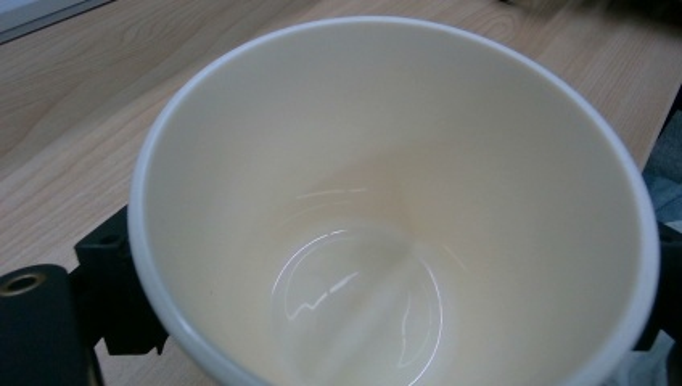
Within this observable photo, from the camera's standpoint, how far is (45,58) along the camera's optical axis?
19.6 cm

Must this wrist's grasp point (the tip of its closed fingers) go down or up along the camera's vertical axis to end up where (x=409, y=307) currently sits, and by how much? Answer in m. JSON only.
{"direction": "down", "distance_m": 0.037}

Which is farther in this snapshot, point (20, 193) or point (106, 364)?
point (20, 193)

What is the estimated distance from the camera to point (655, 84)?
228mm

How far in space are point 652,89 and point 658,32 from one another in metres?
0.08

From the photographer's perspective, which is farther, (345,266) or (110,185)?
(110,185)

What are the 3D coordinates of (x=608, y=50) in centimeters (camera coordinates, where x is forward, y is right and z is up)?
(24.6, 19.0, 10.1)

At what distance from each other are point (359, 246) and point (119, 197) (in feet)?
0.35

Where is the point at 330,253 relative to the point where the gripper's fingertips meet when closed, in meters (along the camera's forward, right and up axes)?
(0.019, -0.014, -0.020)

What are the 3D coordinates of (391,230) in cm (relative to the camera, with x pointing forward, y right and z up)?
(13.6, 2.0, -1.5)

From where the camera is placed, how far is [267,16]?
234mm

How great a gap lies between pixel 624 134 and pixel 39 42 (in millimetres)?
345

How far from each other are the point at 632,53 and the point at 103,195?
0.34 metres

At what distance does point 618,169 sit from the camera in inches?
2.84

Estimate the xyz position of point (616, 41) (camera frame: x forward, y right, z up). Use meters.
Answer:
(0.254, 0.202, 0.112)

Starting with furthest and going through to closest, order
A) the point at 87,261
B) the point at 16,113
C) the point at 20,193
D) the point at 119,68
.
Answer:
1. the point at 119,68
2. the point at 16,113
3. the point at 20,193
4. the point at 87,261

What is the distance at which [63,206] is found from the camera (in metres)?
0.15

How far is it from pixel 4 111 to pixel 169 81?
7.9 cm

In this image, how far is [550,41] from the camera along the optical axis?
0.25 meters

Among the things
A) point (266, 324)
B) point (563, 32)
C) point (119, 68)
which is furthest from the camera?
point (563, 32)

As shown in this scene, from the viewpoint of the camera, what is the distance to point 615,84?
22.5cm

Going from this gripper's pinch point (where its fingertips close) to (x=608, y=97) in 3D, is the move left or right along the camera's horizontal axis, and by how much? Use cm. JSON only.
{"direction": "right", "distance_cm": 15.8}

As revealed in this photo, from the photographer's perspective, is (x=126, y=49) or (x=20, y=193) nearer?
(x=20, y=193)

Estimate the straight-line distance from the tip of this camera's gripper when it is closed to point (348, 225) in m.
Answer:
0.03

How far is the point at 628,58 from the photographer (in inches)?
9.55

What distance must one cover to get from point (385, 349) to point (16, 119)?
203 millimetres

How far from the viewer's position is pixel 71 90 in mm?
184
